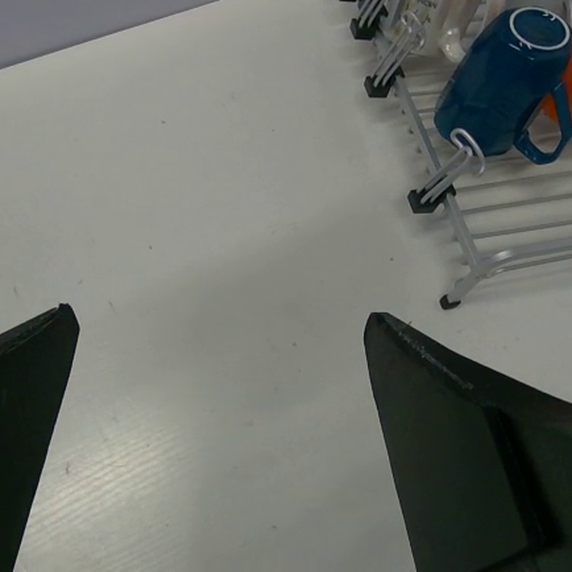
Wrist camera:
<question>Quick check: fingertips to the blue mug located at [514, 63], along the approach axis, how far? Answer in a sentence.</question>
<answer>It's 29.5cm.</answer>
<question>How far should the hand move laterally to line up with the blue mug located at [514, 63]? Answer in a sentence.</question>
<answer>It comes to 21.8cm right.</answer>
